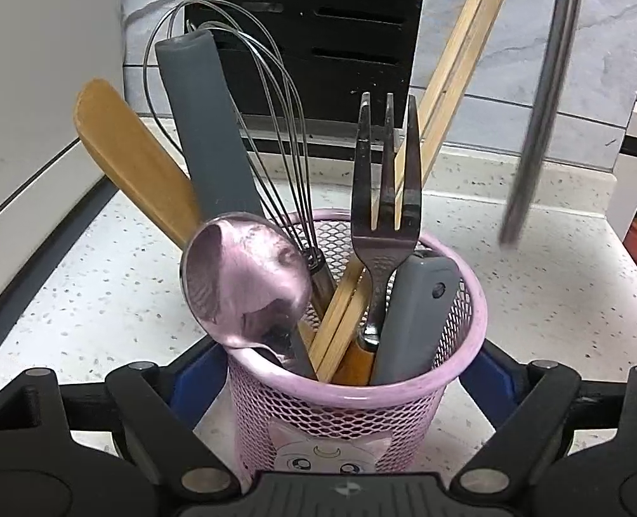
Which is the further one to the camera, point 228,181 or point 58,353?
point 58,353

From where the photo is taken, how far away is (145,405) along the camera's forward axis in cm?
8.4

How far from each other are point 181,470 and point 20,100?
9.70 inches

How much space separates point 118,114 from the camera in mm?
101

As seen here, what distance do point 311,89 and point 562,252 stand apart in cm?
22.8

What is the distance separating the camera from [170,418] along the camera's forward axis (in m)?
0.079

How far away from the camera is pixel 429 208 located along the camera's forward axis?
1.231 ft

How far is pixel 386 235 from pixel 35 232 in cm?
24.0

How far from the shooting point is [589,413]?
0.275 ft

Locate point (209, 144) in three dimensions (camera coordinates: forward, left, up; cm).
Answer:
(10.6, 2.6, 2.6)

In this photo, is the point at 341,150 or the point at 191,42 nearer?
the point at 191,42

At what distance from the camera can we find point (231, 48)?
0.297 m

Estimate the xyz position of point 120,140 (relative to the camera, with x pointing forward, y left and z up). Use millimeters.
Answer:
(101, 47, 27)

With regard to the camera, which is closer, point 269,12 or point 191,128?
point 191,128

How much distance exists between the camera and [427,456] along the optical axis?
0.200 m

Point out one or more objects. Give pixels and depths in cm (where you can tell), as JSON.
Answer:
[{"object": "straw", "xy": [553, 61]}, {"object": "whisk", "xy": [320, 279]}, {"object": "pink mesh utensil holder", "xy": [344, 415]}, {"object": "fork", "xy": [386, 199]}, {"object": "wooden spatula", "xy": [135, 163], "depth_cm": 10.6}, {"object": "spoon", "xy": [242, 282], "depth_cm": 11.7}]

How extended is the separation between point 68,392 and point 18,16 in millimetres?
220

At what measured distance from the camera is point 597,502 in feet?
0.163
